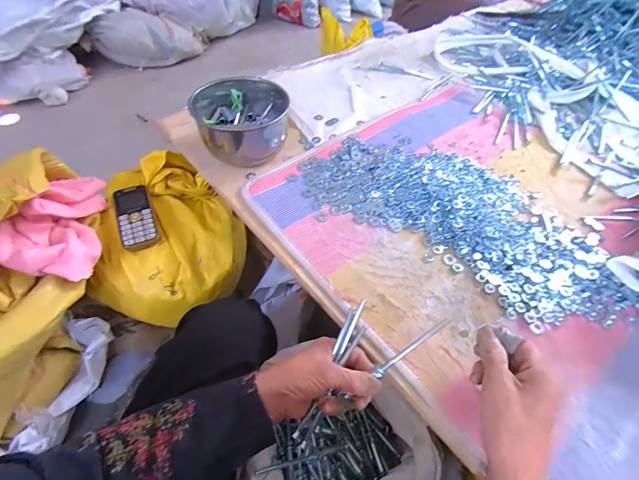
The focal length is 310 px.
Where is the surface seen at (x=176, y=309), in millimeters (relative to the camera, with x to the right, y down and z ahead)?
(-239, 117, 524)

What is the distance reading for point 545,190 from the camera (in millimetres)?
580

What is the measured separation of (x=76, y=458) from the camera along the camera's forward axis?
0.292 meters

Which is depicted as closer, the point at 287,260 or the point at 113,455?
the point at 113,455

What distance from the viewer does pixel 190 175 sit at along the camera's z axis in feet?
1.958

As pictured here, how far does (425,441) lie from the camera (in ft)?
1.331

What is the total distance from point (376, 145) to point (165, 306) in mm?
482

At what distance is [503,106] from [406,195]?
17.00 inches

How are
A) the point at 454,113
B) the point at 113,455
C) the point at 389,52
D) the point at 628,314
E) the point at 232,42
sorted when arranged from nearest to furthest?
the point at 113,455 → the point at 628,314 → the point at 454,113 → the point at 389,52 → the point at 232,42

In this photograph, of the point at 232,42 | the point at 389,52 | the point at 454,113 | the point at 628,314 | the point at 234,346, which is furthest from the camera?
the point at 232,42

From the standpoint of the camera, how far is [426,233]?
0.487 m

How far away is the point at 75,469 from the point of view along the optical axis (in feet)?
0.940

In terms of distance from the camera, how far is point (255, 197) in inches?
20.02

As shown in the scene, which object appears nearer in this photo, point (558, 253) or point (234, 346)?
point (234, 346)

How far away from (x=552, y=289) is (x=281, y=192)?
0.425m

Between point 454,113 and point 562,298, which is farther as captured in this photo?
point 454,113

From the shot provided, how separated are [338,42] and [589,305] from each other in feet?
4.007

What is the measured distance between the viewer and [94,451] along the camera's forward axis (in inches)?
11.80

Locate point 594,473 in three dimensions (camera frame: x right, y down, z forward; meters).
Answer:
(0.277, 0.234, 0.314)

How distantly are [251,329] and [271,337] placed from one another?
3.9 centimetres

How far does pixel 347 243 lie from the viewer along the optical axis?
18.42 inches

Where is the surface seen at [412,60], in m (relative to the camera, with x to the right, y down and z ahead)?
(0.260, -0.504, 0.875)

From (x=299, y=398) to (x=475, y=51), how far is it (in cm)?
103.9
